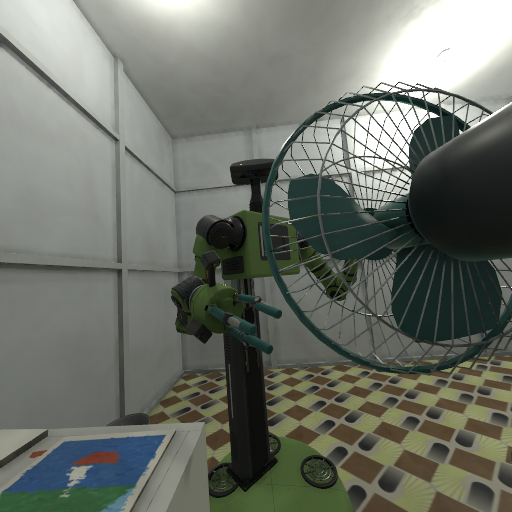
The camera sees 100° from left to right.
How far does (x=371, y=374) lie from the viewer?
202.2 centimetres

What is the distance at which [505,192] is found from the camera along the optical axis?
4.59 inches

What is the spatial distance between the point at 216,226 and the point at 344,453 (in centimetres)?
142.0

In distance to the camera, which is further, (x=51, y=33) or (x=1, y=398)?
(x=51, y=33)

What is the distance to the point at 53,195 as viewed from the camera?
110.4 centimetres

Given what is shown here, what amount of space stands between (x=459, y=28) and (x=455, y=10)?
7.51 inches

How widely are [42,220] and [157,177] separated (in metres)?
1.33

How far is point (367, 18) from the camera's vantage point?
1.57 m

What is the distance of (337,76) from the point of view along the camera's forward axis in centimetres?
201.3

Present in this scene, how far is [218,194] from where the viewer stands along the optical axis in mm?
2579

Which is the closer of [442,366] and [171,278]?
[442,366]

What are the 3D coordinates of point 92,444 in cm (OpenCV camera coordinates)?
(-20.2, 23.2, 26.5)

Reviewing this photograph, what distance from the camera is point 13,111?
95.6cm

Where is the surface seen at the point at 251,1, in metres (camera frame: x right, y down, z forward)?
(-0.030, -1.677, 1.415)

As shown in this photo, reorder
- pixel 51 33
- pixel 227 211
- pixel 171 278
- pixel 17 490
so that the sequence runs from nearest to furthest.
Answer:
pixel 17 490 → pixel 51 33 → pixel 171 278 → pixel 227 211

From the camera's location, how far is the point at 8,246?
89.3 centimetres

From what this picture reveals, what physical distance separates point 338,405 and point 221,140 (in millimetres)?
2932

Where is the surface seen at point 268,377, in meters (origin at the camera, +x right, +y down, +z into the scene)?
(0.124, 1.208, 2.134)

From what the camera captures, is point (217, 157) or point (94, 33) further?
point (217, 157)

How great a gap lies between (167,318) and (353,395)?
179.9cm

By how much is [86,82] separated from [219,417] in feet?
8.06

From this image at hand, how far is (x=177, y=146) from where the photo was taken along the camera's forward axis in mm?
2675

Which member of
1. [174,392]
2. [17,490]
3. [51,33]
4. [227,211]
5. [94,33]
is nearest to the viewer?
[17,490]
